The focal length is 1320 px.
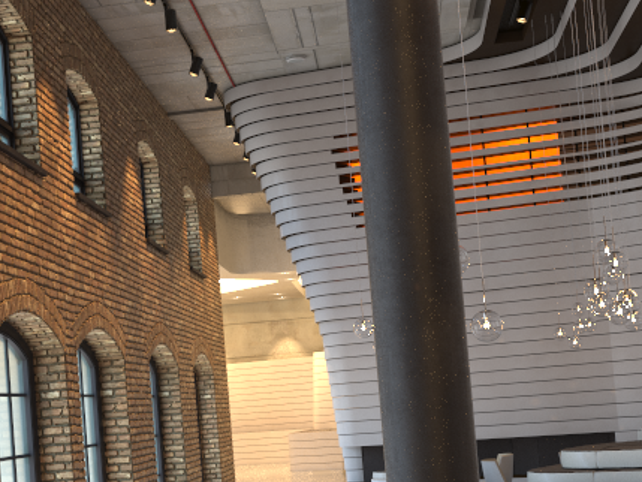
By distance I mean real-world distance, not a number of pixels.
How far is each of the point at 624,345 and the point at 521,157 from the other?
3.48 metres

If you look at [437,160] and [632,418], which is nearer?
[437,160]

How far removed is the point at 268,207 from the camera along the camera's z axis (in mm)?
30685

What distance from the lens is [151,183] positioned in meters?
19.0

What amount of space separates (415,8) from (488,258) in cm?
1268

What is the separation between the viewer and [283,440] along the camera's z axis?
119ft

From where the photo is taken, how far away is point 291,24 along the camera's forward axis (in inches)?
625

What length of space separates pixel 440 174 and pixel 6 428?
7024mm

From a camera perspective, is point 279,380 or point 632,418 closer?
point 632,418

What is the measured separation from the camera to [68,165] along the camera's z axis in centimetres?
1323

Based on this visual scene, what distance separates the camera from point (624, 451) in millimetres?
12441

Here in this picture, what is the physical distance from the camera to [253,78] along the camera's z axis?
18.8 m

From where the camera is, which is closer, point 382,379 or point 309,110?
point 382,379

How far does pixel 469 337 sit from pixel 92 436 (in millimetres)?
5755

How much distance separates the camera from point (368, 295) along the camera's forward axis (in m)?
18.6

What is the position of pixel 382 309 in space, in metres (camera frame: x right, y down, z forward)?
(0.25, 0.28, 5.47)

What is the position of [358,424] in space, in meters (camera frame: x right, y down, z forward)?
(0.52, 2.57, 18.57)

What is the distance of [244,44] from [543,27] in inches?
145

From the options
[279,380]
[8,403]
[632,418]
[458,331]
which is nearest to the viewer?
[458,331]

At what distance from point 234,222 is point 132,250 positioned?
14.8 meters

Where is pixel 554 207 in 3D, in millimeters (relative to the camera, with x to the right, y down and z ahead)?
(3009, -415, 17869)

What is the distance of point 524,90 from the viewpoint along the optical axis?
59.7 ft

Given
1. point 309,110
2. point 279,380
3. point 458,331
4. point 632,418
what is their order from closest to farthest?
1. point 458,331
2. point 632,418
3. point 309,110
4. point 279,380
